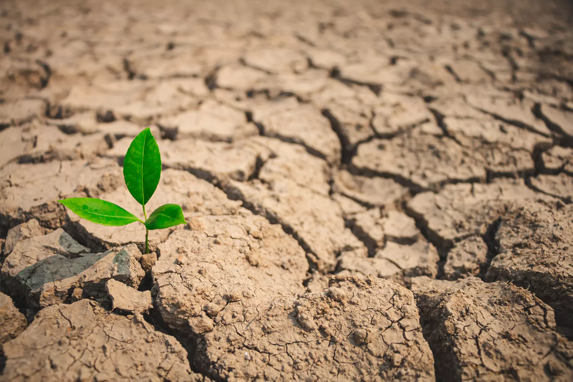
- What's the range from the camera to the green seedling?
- It's 0.252m away.
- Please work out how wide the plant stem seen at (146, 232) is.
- roughly 0.002m
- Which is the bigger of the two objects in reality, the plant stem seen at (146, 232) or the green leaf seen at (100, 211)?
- It's the green leaf.
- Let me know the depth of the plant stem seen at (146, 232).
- About 0.265m from the camera.
